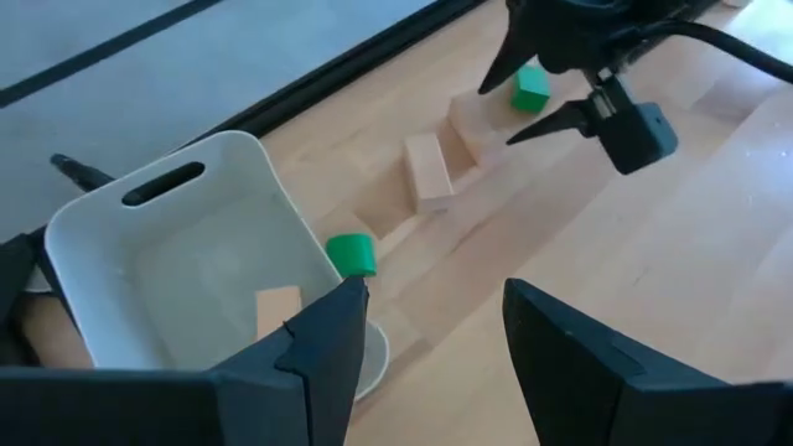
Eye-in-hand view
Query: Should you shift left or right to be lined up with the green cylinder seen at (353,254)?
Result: left
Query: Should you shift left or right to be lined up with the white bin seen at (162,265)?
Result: left
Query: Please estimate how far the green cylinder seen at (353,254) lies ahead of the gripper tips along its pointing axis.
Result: roughly 19.3 centimeters
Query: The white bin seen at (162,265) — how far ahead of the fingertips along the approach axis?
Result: roughly 18.7 centimeters
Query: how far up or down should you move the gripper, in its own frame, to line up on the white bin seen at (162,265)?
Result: down: 8.0 centimeters
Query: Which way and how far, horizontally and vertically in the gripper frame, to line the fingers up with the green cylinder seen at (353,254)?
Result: left: 4.7 centimeters, down: 7.2 centimeters
